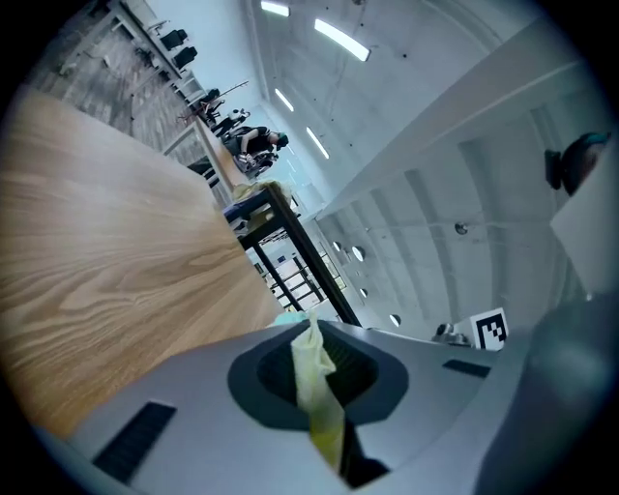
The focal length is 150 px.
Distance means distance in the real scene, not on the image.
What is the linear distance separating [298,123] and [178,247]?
5.99 meters

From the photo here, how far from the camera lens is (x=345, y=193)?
278.6cm

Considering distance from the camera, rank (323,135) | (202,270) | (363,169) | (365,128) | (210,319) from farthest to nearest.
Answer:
(323,135) → (365,128) → (363,169) → (202,270) → (210,319)

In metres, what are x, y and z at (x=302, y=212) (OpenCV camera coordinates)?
(-0.227, -1.227, 4.962)

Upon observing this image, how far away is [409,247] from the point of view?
3.62 meters

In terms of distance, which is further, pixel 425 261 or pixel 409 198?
pixel 425 261

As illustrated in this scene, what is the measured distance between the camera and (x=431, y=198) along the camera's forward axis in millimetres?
2311

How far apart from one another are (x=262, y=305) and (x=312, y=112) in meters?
5.64

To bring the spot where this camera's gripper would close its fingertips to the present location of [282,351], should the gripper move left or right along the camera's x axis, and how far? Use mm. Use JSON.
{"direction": "left", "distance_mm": 23}

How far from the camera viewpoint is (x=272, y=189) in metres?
0.65

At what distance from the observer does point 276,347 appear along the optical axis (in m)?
0.07

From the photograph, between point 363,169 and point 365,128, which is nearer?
point 363,169

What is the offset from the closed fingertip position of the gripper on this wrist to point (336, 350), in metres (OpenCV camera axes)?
(0.009, 0.010, -0.032)

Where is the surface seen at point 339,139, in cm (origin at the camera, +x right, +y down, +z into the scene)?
(93.5, -325.1, 376.3)

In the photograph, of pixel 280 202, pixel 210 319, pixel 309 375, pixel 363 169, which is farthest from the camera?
pixel 363 169

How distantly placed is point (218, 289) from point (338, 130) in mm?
4855

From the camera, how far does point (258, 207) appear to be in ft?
2.32

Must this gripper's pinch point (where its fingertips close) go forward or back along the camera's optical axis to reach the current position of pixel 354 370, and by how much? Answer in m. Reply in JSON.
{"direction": "back", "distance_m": 0.045}

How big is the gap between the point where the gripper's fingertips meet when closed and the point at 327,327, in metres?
0.02

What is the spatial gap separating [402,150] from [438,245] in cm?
281.2

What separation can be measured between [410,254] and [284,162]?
4.85 metres

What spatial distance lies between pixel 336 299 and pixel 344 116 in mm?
4351

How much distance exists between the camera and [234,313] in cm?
31.3

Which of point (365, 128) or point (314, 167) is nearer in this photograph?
point (365, 128)

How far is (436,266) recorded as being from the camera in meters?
2.98

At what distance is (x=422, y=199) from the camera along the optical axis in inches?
100.31

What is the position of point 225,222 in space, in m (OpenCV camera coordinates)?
(-0.337, -0.101, 0.544)
